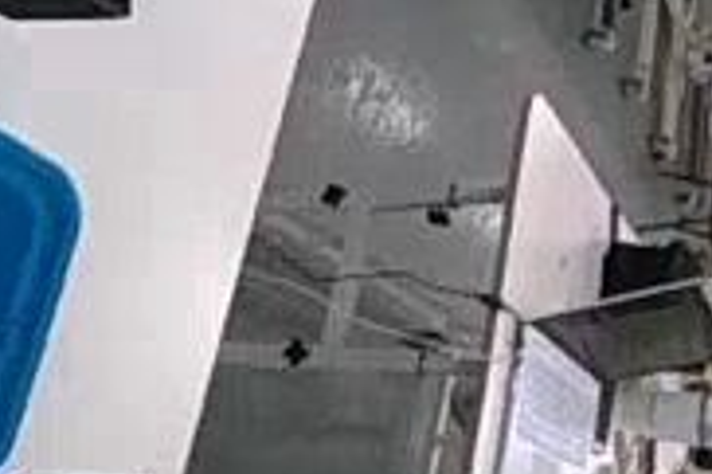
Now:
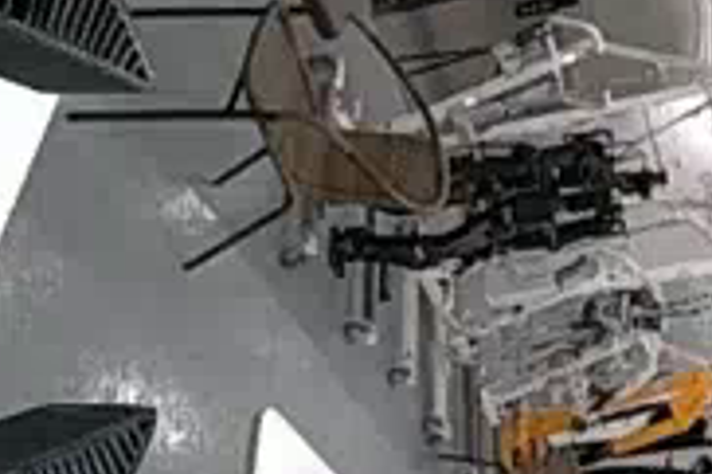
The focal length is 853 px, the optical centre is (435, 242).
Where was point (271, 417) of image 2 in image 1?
[539, 102]
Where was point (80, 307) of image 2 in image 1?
out of view
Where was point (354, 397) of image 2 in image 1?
[586, 104]
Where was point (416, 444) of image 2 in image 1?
[639, 158]
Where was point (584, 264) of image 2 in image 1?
out of view
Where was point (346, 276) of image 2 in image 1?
out of view
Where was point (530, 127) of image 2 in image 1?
out of view
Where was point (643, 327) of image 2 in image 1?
out of view
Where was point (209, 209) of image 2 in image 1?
out of view
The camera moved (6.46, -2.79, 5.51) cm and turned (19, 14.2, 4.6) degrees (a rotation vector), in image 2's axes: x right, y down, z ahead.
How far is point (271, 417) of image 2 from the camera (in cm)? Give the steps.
In image 1: (539, 102)
Lens distortion: small
Without the rotation = (539, 102) rotated by (-19, -14.2, -4.6) degrees = (325, 389)
Parallax in x = 325 - 271 = 54 px
Pixels from centre = 325 - 435 = -110 px
Depth = (focal length · move right - pixels from centre · move ahead) / parallax = (853 · 6.46 - (-110) · 5.51) / 54 = (5510.38 - (-606.1)) / 54 = 6116.48 / 54 = 113.3 cm
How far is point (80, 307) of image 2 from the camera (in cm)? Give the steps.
In image 1: out of view, so can't triangulate
Depth ≈ 193.8 cm
